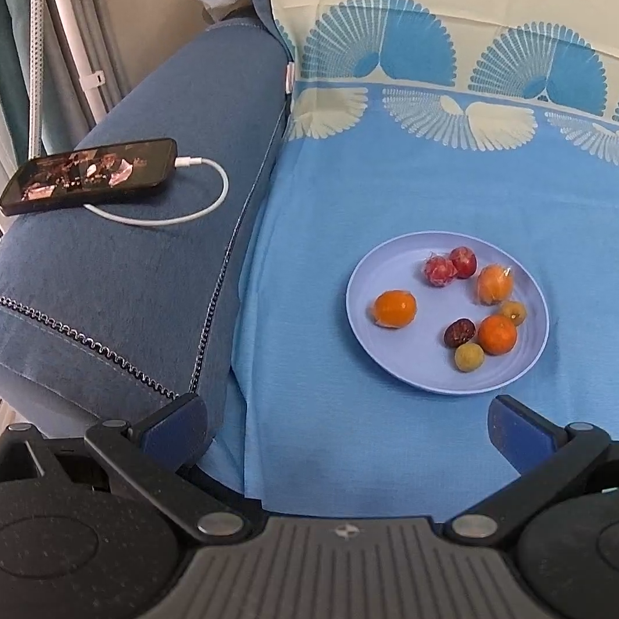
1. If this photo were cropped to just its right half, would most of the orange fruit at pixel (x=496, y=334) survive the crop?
Yes.
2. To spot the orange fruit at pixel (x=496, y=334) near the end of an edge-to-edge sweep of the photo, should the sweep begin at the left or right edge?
Left.
